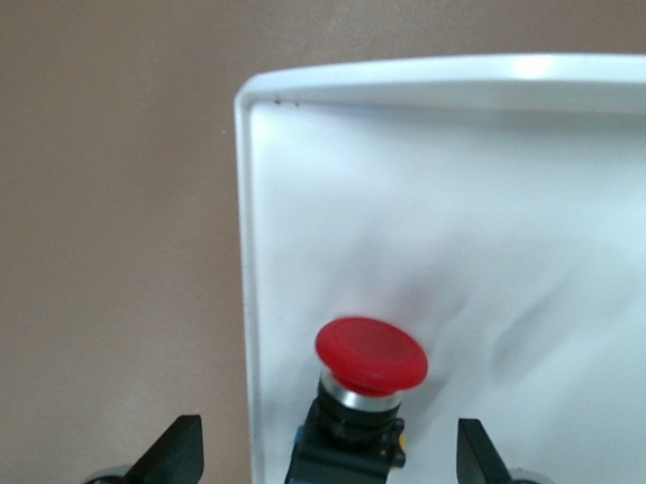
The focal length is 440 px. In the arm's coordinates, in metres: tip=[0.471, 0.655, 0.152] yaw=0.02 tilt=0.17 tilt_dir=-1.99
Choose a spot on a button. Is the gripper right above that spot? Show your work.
Button: pixel (357, 427)
Spot straight below the gripper: (333, 429)
Error right in the picture ≈ 0.010 m
Error up in the picture ≈ 0.009 m
Picture right, in the arm's axes = (cos(yaw), sin(yaw)) = (cos(0.02), sin(0.02)) = (1.000, 0.020)
Picture up, in the arm's axes = (-sin(yaw), cos(yaw)) = (-0.020, 1.000)
Move = error right × picture right + error up × picture up = 0.010 × (1.000, 0.020) + 0.009 × (-0.020, 1.000) = (0.010, 0.009) m
Target = tip + move = (0.471, 0.655) + (0.010, 0.009) = (0.481, 0.664) m
Distance to move = √(0.010² + 0.009²) = 0.013 m
Lined up (within 0.02 m)? 0.013 < 0.02, so yes
